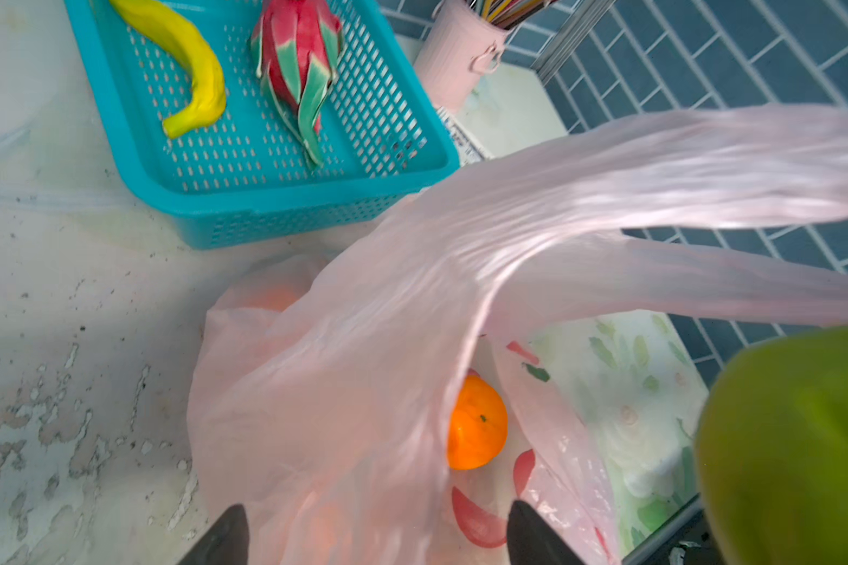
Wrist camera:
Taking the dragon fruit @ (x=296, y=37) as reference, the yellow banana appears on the left side in the photo.
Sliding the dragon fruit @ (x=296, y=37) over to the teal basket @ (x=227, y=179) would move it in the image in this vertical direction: down.
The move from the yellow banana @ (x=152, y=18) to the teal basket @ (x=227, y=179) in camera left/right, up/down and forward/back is 0.068 meters right, 0.139 meters down and 0.004 meters forward.
